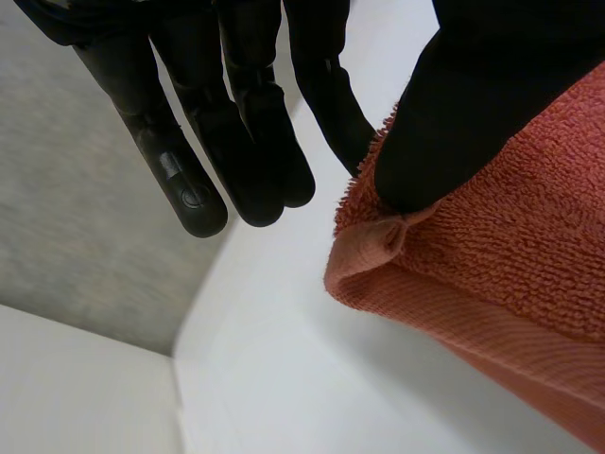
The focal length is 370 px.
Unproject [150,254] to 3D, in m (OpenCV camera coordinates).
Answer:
(-0.228, 0.037, 0.553)

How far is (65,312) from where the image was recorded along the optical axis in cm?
51.9

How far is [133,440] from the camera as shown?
35.5 centimetres

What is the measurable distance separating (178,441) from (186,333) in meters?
0.19

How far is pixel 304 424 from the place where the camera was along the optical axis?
9.46 inches

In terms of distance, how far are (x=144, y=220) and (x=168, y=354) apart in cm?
21.2

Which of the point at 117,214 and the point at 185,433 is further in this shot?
the point at 117,214

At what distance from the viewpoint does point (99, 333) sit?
0.54 metres

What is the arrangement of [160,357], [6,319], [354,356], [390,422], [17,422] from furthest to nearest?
[160,357] → [6,319] → [17,422] → [354,356] → [390,422]

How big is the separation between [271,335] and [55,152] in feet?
1.28

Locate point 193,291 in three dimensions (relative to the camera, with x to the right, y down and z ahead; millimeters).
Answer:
(-175, 98, 588)

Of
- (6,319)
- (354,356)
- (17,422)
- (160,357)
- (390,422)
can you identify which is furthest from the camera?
(160,357)

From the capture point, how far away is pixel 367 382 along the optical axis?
215 millimetres

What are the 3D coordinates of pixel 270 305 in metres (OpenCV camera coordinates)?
(-0.031, 0.072, 0.359)

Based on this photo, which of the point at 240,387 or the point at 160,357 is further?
the point at 160,357

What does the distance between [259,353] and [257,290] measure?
0.08 metres

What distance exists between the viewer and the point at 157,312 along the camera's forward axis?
57.0 centimetres

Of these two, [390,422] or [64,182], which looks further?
[64,182]

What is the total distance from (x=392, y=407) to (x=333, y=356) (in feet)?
0.21

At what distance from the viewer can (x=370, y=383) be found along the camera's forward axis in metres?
0.21

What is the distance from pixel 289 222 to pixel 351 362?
210 millimetres

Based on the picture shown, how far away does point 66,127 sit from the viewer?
1.596 feet

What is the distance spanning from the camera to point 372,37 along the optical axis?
0.47 m
